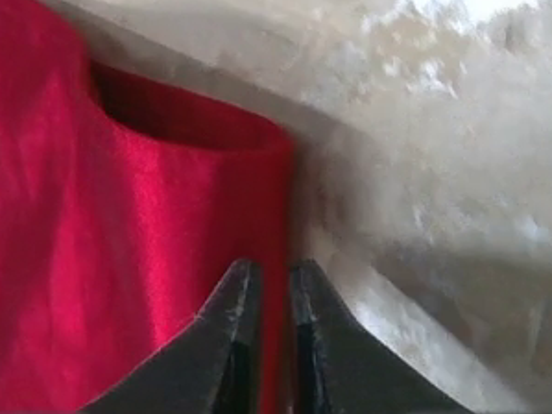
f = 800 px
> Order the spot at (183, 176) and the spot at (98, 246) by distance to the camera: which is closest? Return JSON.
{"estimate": "spot at (183, 176)"}
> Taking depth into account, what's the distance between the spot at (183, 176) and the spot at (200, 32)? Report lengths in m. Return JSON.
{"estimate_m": 0.038}
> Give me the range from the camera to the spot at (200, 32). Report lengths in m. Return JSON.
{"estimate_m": 0.181}
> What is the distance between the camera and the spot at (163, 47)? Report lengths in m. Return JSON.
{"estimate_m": 0.193}
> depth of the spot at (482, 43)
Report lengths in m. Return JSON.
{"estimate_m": 0.128}
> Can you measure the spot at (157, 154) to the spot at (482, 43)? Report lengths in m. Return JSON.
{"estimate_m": 0.072}
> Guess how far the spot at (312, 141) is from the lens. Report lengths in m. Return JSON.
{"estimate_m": 0.161}
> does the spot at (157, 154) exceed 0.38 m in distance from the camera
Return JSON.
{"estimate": false}
